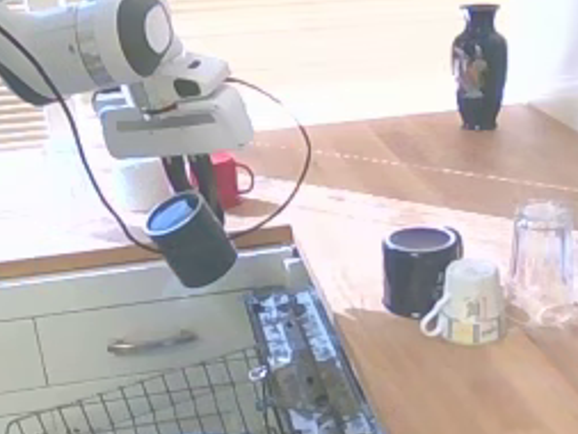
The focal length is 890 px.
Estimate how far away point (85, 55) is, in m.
0.937
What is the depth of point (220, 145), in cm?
109.0
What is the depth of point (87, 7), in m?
0.941
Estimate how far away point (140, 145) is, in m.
1.135
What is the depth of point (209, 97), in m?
1.050
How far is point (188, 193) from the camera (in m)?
1.163
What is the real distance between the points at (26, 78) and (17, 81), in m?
0.011
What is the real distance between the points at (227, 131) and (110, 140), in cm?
17.4
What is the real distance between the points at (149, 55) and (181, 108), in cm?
12.1
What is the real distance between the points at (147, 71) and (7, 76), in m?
0.147
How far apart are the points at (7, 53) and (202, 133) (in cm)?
25.2
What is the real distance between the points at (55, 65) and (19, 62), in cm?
3.7
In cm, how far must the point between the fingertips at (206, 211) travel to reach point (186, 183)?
5.0
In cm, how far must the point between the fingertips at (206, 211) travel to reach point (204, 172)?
6.6
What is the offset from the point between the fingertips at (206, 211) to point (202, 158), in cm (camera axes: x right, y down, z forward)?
0.3, -6.3, -6.2
